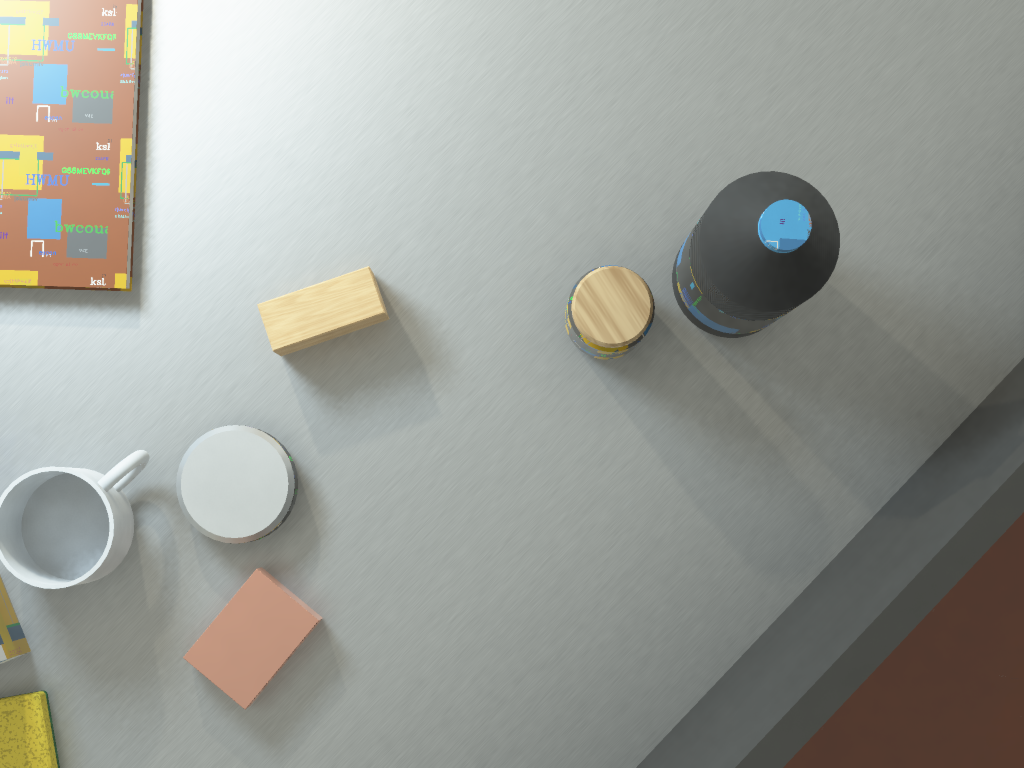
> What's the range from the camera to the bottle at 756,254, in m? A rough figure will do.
1.3m
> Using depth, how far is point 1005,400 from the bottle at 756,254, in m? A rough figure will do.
0.3m
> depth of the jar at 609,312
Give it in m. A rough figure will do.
1.5m
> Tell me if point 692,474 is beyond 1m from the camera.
yes
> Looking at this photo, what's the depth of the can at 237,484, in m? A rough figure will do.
1.5m
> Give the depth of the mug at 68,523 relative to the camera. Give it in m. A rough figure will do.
1.6m
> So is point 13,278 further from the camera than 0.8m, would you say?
yes
